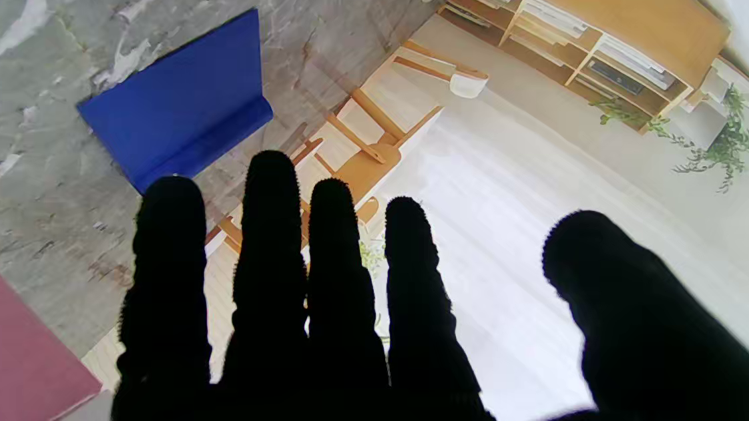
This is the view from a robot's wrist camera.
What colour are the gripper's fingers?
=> Black
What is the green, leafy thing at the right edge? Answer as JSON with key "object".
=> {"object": "plant"}
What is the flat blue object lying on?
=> The flat blue object is on a grey marbled surface.
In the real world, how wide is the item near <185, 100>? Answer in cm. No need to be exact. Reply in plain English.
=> That'd be about 11 centimetres.
